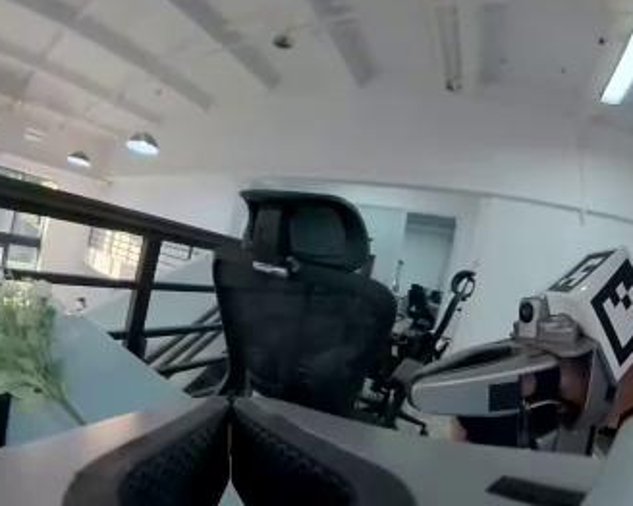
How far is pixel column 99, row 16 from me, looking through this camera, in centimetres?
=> 257.3 centimetres
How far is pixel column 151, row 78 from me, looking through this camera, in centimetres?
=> 386.9 centimetres
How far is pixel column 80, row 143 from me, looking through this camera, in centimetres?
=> 464.9 centimetres
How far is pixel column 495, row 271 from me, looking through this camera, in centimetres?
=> 332.7 centimetres
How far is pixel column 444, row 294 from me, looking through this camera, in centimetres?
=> 508.0 centimetres
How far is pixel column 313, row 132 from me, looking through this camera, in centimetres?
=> 412.2 centimetres
